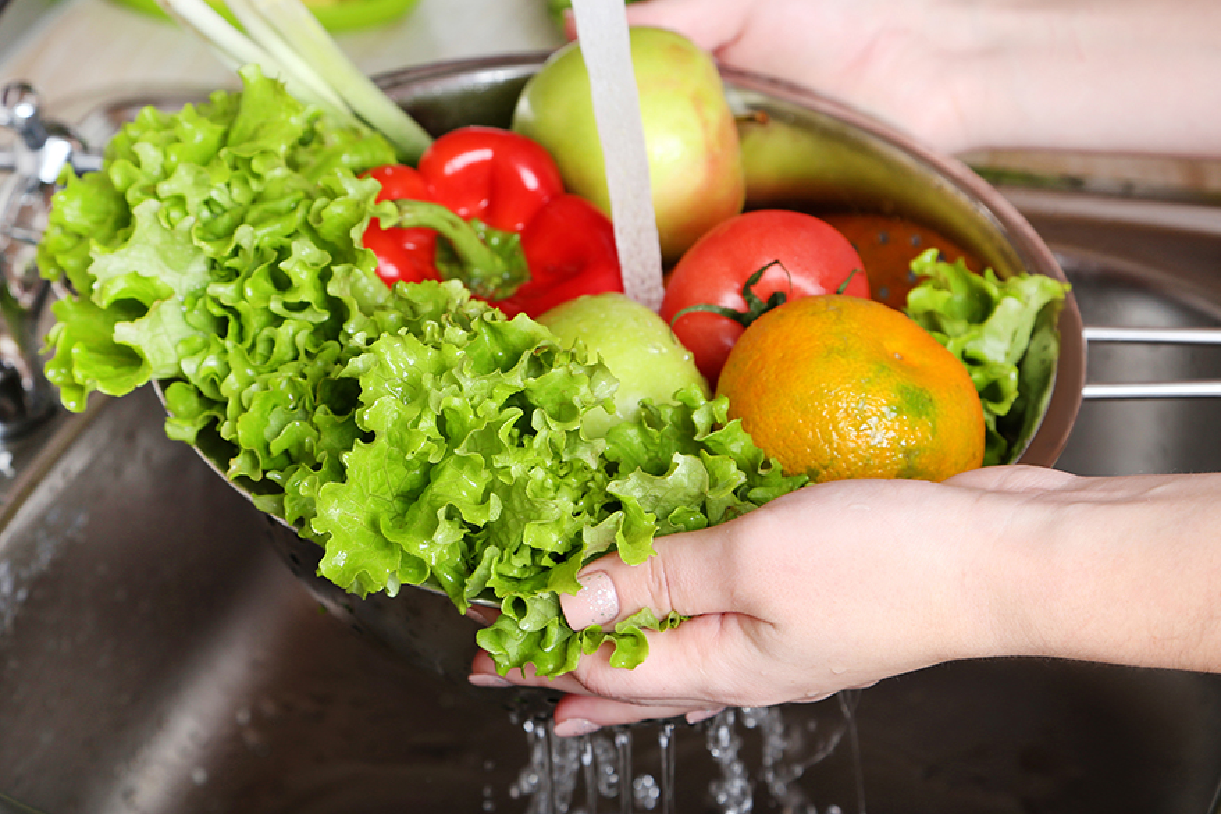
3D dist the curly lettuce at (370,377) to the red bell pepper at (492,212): 14.3 cm
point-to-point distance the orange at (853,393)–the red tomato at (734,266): 8.7 cm
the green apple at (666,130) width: 7.7 cm
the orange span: 7.0 cm
